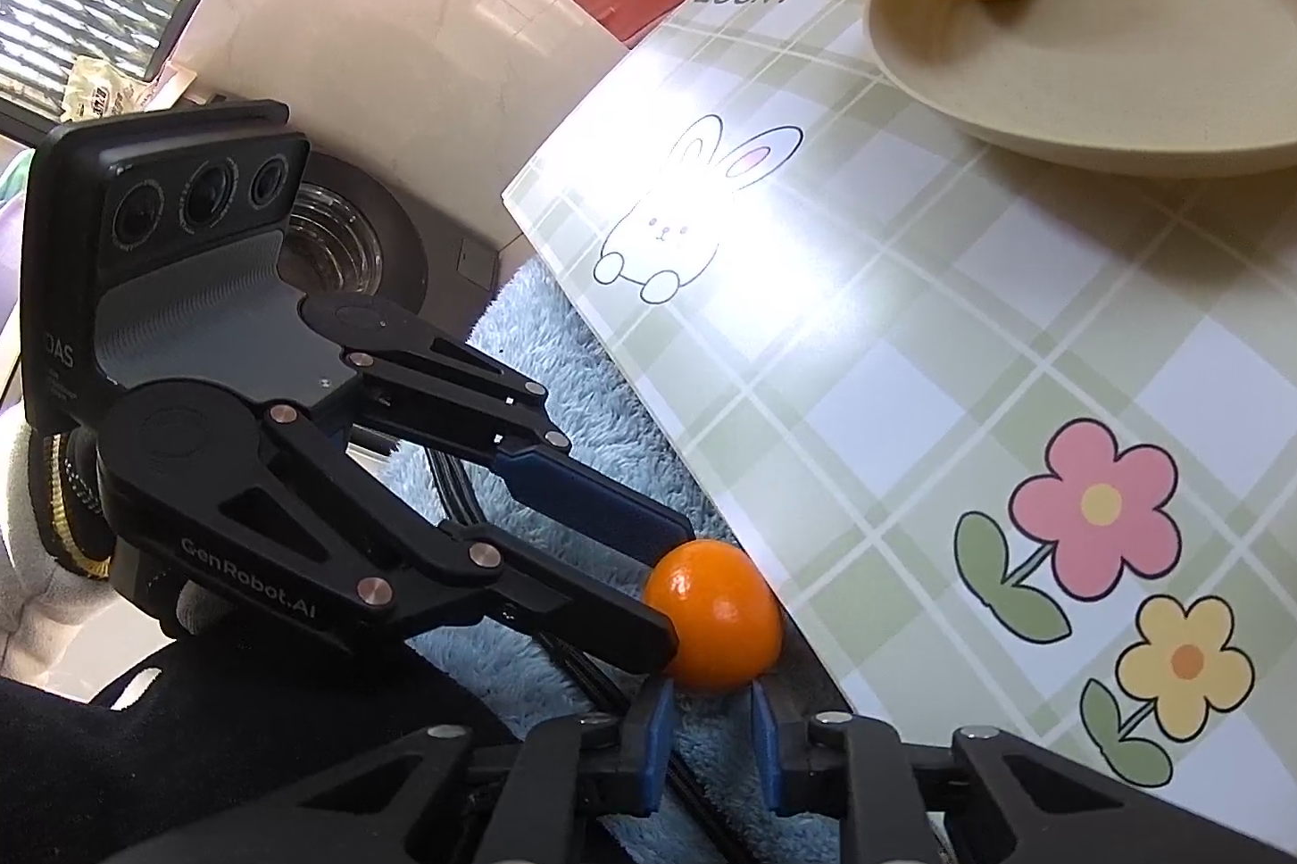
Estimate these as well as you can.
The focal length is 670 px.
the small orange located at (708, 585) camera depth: 16.0 centimeters
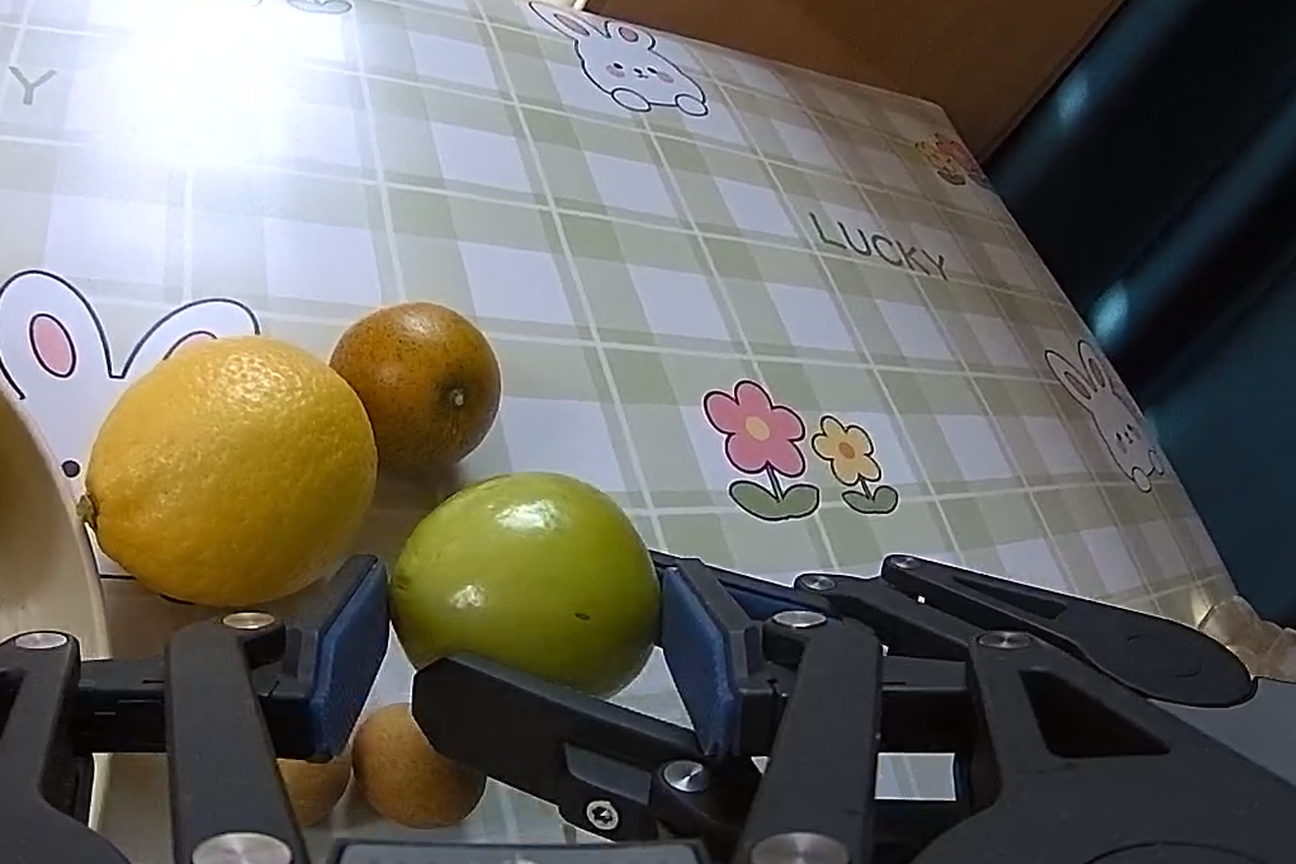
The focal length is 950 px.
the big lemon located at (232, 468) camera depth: 17.0 centimeters
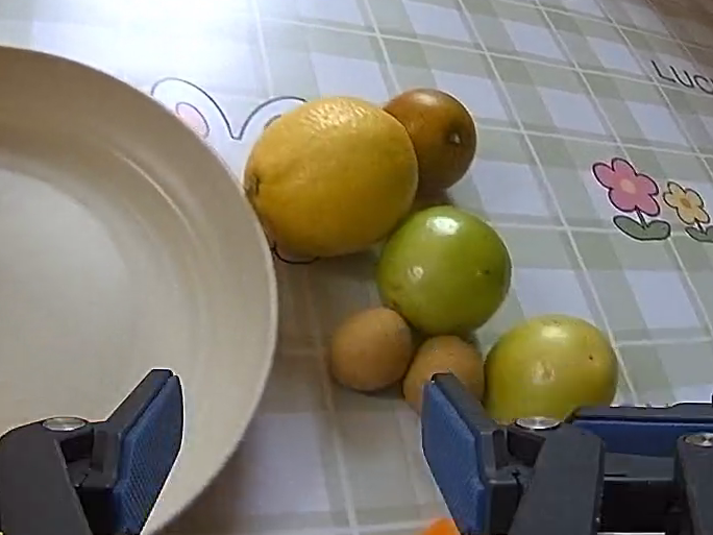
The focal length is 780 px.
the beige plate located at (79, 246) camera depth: 25.2 centimeters
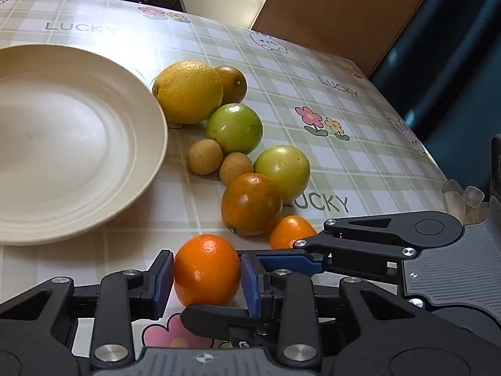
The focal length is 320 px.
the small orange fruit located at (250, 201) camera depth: 20.6 centimeters
